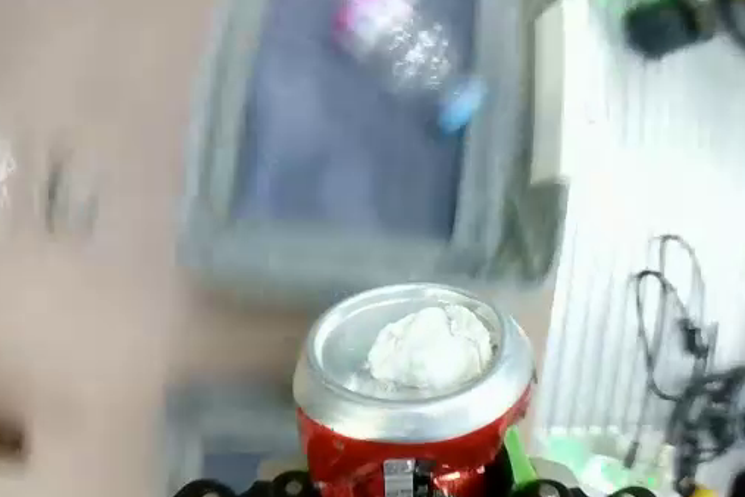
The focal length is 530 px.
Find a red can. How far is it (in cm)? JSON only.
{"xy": [416, 421], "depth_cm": 10.7}
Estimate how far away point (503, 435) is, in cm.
11.7
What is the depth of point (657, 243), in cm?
60.8
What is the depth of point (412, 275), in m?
0.360
